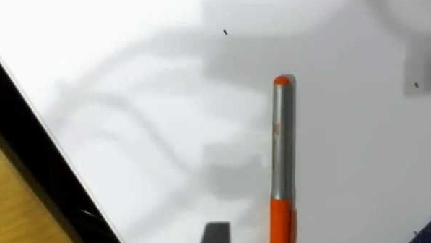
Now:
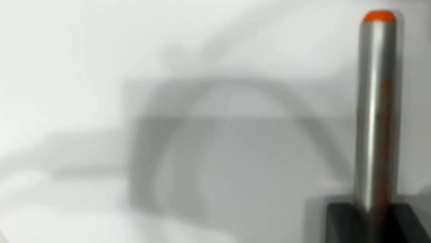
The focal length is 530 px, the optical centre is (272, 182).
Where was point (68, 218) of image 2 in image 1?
[114, 169]
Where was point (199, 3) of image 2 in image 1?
[179, 68]
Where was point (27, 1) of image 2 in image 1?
[94, 65]
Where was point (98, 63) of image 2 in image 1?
[129, 95]
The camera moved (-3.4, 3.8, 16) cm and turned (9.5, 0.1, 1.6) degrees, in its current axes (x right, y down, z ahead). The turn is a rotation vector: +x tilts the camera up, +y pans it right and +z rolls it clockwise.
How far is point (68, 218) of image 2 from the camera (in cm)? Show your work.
Same point in image 1: (114, 169)
Lens distortion: small
With the camera's turn undone = (114, 169) rotated by (-9.5, -0.1, -1.6) degrees = (112, 262)
Shift in x = 112 − 68 = 44 px
Pixels from centre = 112 − 272 = -160 px
Depth = (focal length × move right − pixels from centre × move ahead) / shift = (530 × (-3.4) − (-160) × 16) / 44 = (-1802 − (-2560)) / 44 = 758 / 44 = 17.2 cm
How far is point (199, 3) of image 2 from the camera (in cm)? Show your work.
Same point in image 1: (179, 68)
Lens distortion: small
With the camera's turn undone = (179, 68) rotated by (-9.5, -0.1, -1.6) degrees = (178, 160)
Shift in y = 160 − 3 = 157 px
Pixels from centre = 160 − 182 = -22 px
Depth = (focal length × move down − pixels from centre × move ahead) / shift = (530 × 3.8 − (-22) × 16) / 157 = (2014 − (-352)) / 157 = 2366 / 157 = 15.1 cm
